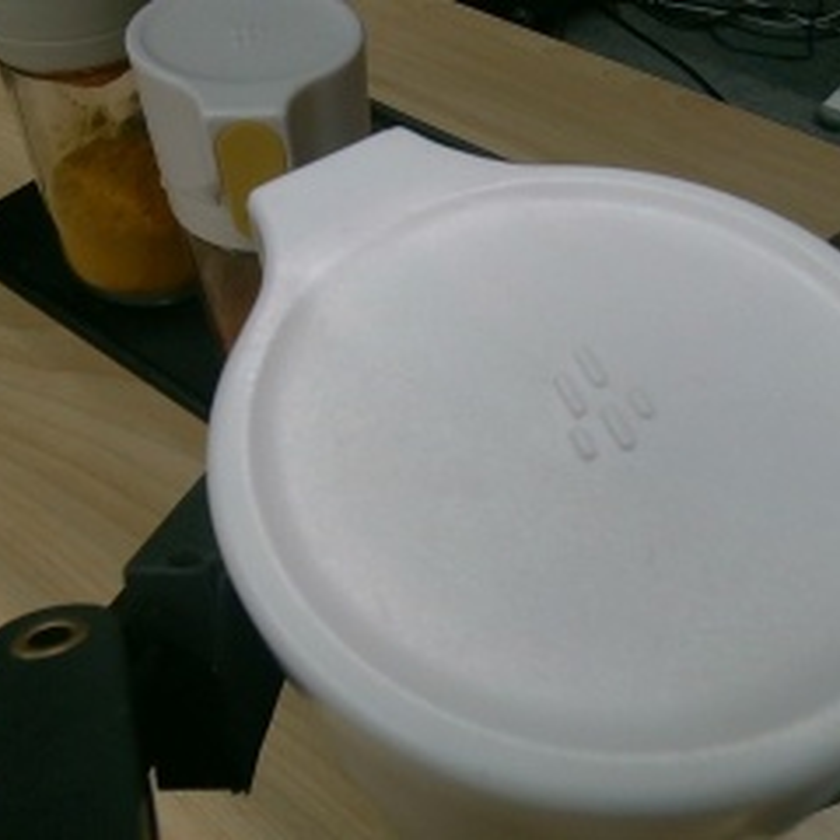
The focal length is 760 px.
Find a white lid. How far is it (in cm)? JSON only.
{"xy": [250, 64], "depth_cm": 18.3}
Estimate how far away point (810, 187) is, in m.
0.401
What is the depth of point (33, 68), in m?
0.226
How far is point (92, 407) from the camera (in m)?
0.296
